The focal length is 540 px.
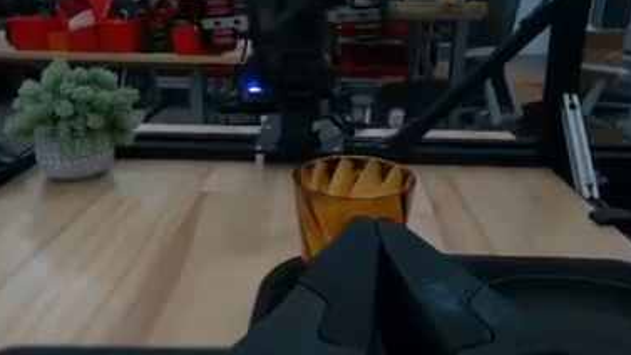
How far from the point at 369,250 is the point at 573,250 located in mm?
546

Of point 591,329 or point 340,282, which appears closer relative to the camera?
point 340,282

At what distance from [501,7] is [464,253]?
2330 millimetres

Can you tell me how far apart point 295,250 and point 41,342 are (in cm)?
24.0

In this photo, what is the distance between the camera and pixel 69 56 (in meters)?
2.587

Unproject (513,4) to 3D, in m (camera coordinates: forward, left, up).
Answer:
(2.552, -0.956, 0.838)

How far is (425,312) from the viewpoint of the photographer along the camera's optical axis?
2.73 inches

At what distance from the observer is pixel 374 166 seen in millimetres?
452

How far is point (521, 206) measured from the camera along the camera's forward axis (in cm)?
67.2

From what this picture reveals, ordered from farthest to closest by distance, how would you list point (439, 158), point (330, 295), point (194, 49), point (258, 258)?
1. point (194, 49)
2. point (439, 158)
3. point (258, 258)
4. point (330, 295)

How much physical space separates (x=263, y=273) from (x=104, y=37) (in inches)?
93.04

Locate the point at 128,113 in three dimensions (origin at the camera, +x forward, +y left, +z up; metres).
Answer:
(0.735, 0.252, 0.088)

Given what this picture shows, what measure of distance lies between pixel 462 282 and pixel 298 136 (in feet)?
2.392

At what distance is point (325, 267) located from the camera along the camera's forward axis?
8.2 cm

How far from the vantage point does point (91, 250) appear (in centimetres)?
55.4

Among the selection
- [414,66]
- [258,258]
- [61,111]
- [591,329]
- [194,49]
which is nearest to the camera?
[591,329]

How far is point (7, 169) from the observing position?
73.7 centimetres

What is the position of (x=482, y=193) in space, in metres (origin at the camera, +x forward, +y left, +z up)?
(0.707, -0.220, -0.020)

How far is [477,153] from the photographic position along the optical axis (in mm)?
813

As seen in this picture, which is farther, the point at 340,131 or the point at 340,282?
the point at 340,131

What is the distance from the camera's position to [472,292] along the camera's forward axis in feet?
0.241

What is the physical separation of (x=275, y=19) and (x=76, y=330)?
309mm

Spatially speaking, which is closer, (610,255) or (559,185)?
(610,255)
